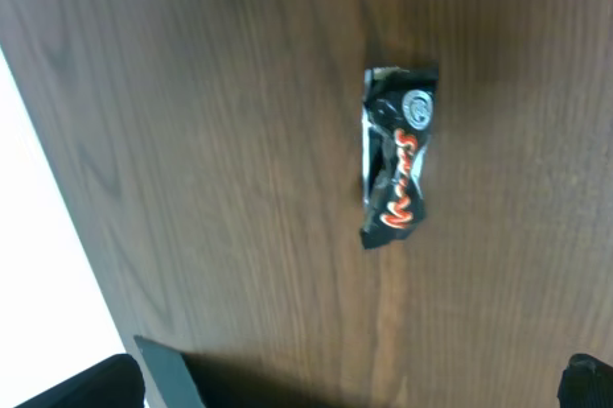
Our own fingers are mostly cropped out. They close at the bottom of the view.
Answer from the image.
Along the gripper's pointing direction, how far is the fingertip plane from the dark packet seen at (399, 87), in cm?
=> 10.7 centimeters
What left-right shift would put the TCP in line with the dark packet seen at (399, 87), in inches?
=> right 0.8 inches
